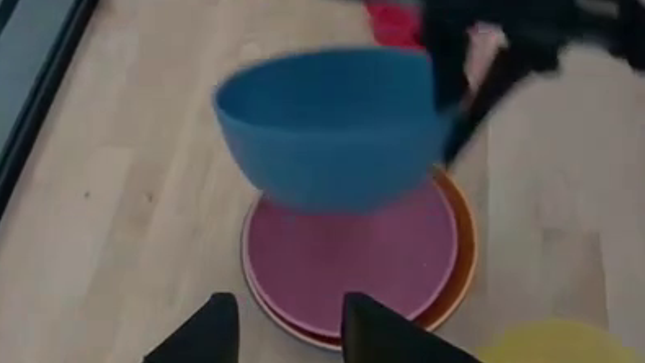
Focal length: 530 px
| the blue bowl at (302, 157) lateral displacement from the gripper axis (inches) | right: 0.7 |
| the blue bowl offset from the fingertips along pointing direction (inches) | 7.0 |
